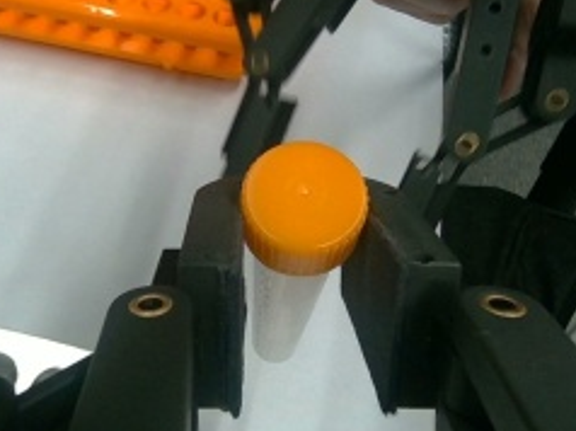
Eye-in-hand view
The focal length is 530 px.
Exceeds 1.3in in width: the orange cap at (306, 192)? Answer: No.
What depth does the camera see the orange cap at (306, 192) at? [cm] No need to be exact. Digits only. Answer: 10
